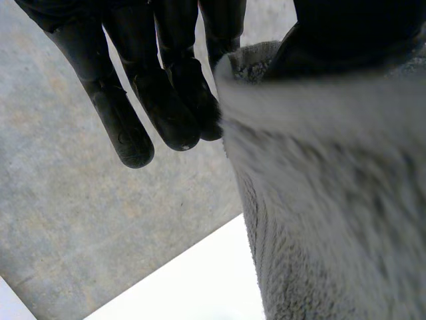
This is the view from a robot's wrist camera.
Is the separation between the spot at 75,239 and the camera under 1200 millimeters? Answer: Yes
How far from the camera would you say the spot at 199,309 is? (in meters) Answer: About 0.432 meters
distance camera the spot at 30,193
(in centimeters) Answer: About 50.2 centimeters
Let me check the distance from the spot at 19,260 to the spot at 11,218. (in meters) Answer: About 0.086 meters
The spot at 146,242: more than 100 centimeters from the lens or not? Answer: No
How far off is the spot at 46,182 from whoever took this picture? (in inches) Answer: About 20.0 inches
